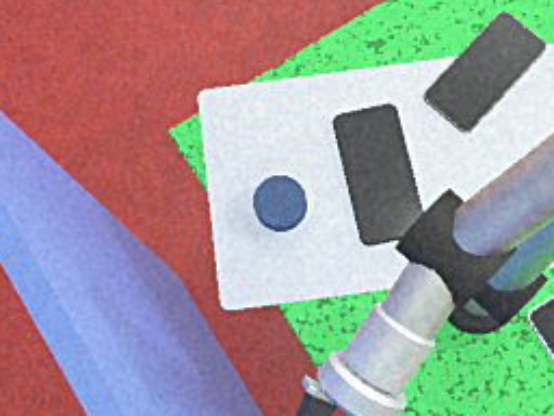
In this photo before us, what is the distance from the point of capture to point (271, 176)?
38.27 inches

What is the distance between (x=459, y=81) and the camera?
1002 mm

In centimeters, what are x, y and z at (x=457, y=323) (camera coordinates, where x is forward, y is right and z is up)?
(91.2, 19.3, -12.4)

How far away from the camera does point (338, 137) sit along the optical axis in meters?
0.99

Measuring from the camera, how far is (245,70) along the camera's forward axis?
1759mm

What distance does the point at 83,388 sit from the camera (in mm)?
541

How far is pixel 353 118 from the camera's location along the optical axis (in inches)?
39.36

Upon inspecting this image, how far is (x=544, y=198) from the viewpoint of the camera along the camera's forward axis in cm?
58.6

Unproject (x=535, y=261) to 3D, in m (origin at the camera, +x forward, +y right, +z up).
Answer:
(0.729, 0.222, -0.046)

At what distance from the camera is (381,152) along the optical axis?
3.240ft

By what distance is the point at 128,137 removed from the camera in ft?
5.71
